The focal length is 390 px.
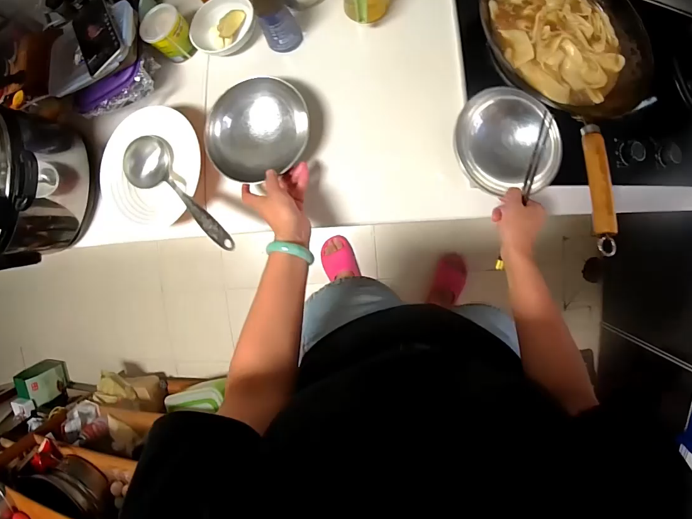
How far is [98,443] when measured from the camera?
105.4cm

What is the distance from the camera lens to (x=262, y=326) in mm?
441

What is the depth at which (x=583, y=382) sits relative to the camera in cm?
36.3

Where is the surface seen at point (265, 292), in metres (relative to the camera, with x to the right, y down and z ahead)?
(-0.100, 0.041, 0.468)

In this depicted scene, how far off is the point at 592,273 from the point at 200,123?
154.6 cm

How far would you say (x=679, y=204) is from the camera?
0.758 m

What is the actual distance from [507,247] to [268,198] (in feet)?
1.108

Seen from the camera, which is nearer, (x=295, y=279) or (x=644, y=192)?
(x=295, y=279)

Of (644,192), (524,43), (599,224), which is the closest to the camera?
(599,224)

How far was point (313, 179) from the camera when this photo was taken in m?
0.632

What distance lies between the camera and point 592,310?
1403mm

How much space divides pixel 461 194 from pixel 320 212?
10.66 inches

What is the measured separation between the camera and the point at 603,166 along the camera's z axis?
0.412 metres

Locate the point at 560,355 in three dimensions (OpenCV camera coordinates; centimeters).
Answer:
(23.9, 11.2, 38.0)

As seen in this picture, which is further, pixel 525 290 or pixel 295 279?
pixel 295 279

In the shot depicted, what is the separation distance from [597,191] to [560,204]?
0.655 ft

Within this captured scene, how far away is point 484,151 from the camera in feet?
1.808

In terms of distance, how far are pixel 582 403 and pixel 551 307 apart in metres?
0.124

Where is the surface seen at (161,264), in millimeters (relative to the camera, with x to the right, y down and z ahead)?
(-742, 26, 1425)

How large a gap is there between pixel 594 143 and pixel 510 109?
13.7 centimetres

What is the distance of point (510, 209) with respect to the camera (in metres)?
0.495

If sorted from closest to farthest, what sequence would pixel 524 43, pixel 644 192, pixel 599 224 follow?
1. pixel 599 224
2. pixel 524 43
3. pixel 644 192
